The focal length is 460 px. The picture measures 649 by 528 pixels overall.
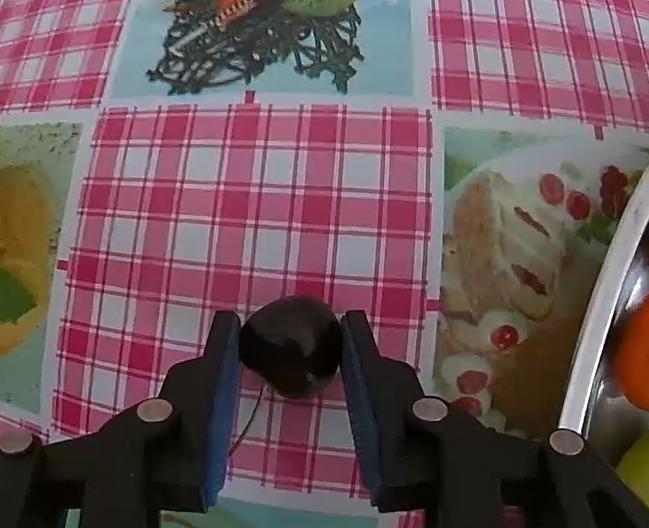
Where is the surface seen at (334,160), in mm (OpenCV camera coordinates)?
(4, -33, 144)

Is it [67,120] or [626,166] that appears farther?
[67,120]

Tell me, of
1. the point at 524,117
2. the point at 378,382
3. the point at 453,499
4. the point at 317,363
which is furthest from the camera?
the point at 524,117

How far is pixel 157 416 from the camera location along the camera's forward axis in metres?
0.078

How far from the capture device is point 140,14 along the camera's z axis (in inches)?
6.29

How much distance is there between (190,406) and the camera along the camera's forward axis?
8.4 centimetres

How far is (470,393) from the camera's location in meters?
0.132

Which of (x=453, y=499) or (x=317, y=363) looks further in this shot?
(x=317, y=363)

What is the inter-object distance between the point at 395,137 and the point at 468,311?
60 millimetres

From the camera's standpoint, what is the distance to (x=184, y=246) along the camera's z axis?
0.477 ft

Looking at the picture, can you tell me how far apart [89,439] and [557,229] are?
140 mm

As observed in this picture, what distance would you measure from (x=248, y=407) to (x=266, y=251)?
4.9cm

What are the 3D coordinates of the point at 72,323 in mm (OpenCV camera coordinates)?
(-89, 23, 145)

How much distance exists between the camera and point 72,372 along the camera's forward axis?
0.143 m

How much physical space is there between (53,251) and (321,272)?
3.94 inches

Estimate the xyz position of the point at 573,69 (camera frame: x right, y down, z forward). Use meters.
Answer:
(0.094, -0.068, 0.140)

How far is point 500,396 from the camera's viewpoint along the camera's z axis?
5.14 inches

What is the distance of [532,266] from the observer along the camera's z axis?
5.28 inches

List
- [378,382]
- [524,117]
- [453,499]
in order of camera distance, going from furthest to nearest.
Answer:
[524,117] → [378,382] → [453,499]

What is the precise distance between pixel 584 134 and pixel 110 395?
0.186m

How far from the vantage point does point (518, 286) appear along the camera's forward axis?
13.4cm

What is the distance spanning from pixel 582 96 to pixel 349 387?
0.127 metres

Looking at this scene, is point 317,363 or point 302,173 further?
point 302,173
